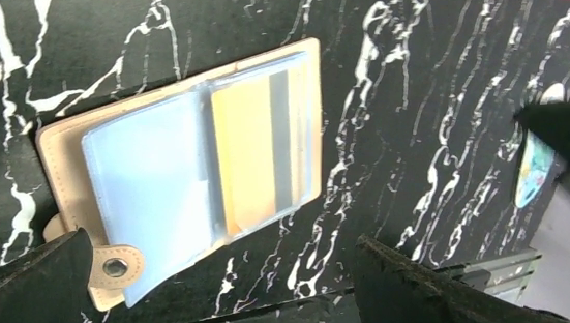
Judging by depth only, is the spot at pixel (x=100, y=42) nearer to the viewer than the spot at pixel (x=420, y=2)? yes
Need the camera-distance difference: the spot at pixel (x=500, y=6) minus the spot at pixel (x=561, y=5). roughly -0.079 meters
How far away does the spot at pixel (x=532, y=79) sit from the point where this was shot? roughly 0.488 meters
